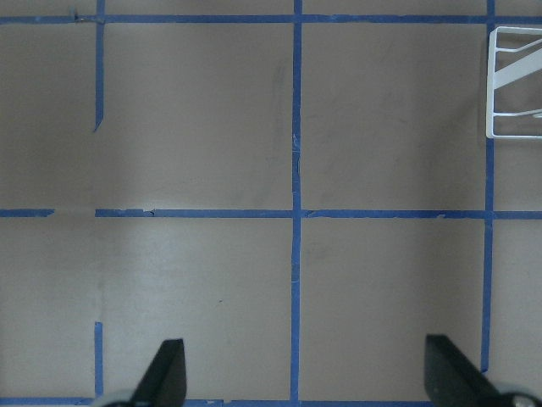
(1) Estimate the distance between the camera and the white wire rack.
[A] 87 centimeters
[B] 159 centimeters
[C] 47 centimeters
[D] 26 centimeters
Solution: C
